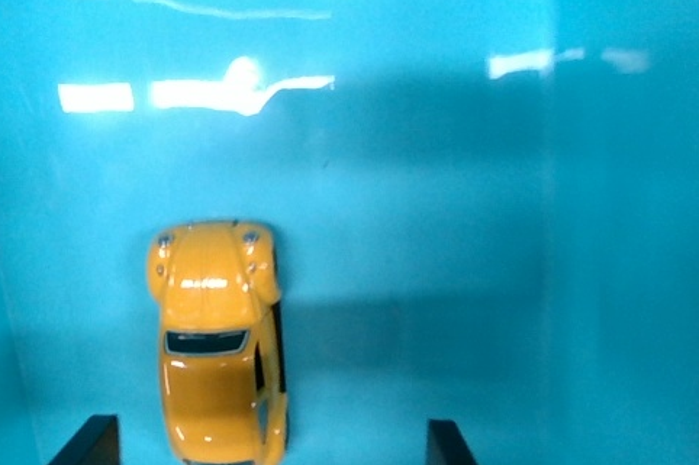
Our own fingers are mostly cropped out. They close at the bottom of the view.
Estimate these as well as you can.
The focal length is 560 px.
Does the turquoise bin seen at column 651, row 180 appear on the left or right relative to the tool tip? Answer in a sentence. Relative to the gripper, the turquoise bin seen at column 651, row 180 is on the right.
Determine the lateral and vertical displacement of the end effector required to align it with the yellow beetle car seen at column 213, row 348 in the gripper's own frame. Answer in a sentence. In the gripper frame, pointing the fingers straight at the yellow beetle car seen at column 213, row 348 calls for a shift of 0.024 meters left and 0.022 meters up.
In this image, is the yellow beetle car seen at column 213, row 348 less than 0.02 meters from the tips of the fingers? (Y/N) N
